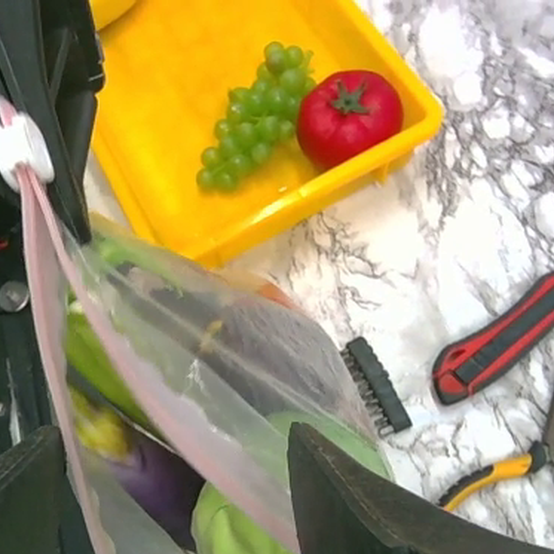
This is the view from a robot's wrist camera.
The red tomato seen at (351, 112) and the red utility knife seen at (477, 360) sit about 20.7 cm from each other.
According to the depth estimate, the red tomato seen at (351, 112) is 43.9 cm from the camera.
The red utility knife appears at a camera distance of 41.9 cm.
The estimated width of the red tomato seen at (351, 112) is 7.8 cm.
